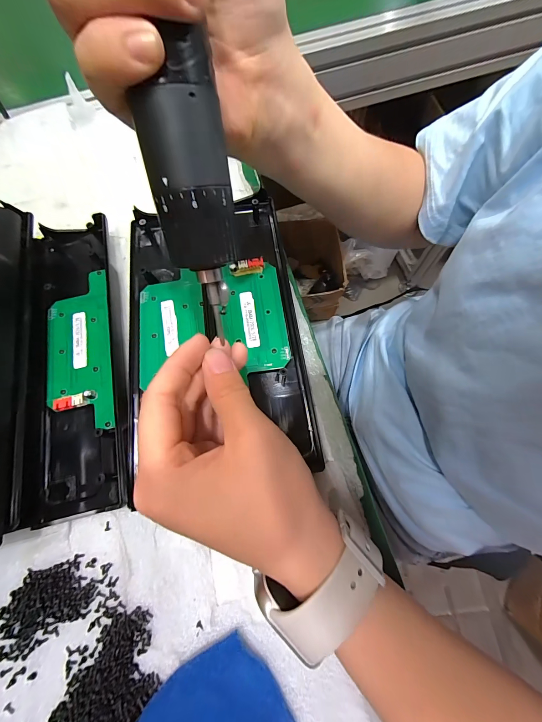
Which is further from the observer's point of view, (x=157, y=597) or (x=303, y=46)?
(x=303, y=46)

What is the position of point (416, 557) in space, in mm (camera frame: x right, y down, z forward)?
(185, 250, 373)

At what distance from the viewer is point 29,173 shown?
12.14 inches

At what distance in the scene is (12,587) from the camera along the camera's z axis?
0.189m

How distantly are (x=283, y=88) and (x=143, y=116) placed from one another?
0.071m

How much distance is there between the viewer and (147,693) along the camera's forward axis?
0.553 feet

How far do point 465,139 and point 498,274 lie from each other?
119 mm

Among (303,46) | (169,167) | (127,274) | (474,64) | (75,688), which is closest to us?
(169,167)

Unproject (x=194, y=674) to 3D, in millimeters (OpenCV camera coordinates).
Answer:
(-44, 180, 169)

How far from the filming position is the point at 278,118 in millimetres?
142

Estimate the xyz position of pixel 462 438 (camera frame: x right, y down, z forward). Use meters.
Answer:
(0.140, 0.057, 0.216)

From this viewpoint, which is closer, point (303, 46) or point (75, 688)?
point (75, 688)

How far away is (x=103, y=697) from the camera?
16.6 cm

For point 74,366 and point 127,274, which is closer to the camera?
point 74,366

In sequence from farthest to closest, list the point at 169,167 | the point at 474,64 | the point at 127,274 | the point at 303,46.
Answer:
1. the point at 474,64
2. the point at 303,46
3. the point at 127,274
4. the point at 169,167

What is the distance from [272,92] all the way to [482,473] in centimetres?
25.7

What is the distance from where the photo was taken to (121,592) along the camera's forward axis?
0.624 feet

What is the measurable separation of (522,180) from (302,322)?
0.542 feet

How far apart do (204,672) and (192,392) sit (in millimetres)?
162

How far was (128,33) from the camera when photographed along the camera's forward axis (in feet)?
0.297

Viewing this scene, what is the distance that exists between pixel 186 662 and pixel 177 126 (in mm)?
272

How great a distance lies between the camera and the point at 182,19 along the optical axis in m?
0.094

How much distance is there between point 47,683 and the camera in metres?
0.175
